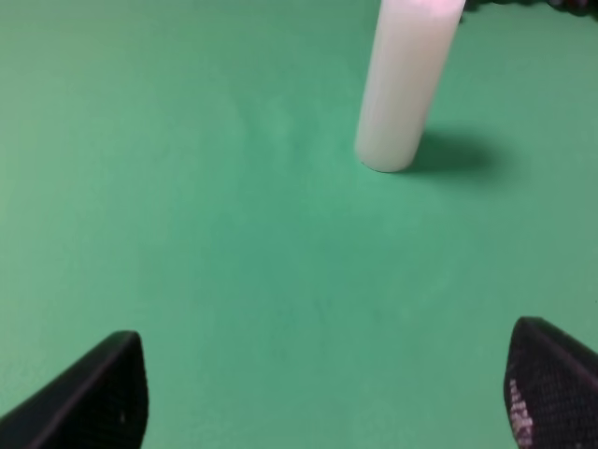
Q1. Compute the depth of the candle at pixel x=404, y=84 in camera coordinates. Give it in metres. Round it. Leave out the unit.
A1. 0.36

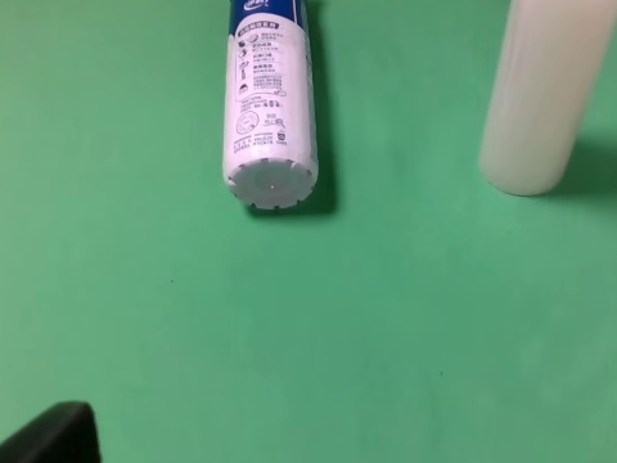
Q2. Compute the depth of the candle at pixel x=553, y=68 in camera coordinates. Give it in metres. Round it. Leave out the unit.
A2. 0.35

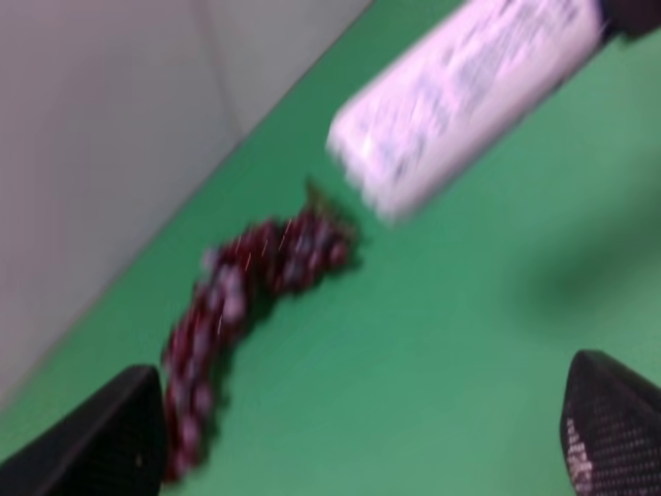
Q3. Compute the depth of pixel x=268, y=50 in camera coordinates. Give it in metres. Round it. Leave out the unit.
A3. 0.67

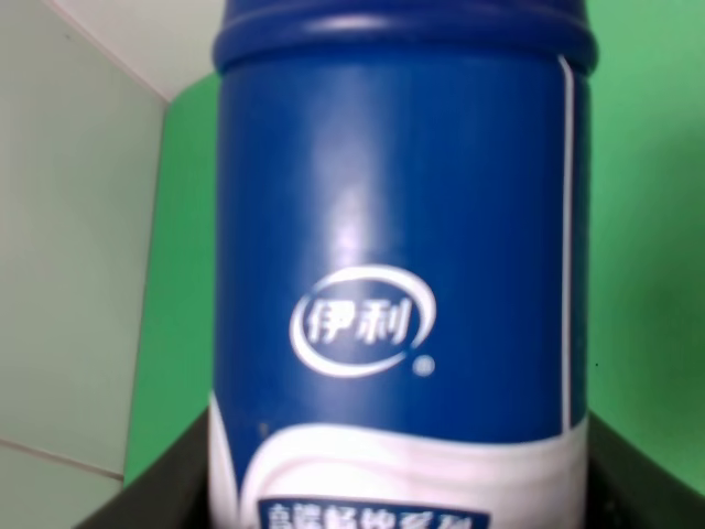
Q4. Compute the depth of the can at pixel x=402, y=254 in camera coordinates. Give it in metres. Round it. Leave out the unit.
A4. 0.07

